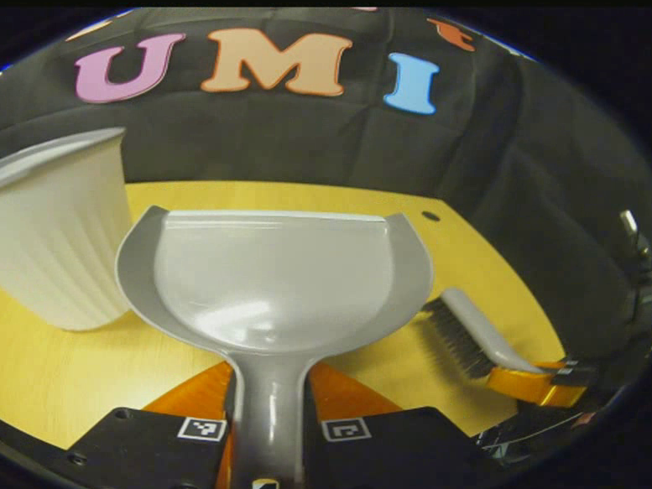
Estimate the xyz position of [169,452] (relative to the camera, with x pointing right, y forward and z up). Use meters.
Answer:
(-0.037, 0.039, -0.062)

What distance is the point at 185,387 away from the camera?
84 mm

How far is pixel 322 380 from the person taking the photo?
10.4 centimetres

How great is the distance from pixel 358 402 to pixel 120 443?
86 mm

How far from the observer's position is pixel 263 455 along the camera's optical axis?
2.57 inches

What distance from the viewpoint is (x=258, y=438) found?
0.07m

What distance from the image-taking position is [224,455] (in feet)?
0.16

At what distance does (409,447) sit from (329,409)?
0.04 meters

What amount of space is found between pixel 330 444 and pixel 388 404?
4.0 cm

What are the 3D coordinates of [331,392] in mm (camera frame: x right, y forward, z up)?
(5, 93, -68)

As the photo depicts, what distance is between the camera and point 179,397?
75mm

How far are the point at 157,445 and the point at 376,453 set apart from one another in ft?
0.20

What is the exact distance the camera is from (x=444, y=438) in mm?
51

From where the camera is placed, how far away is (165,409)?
6.4 centimetres
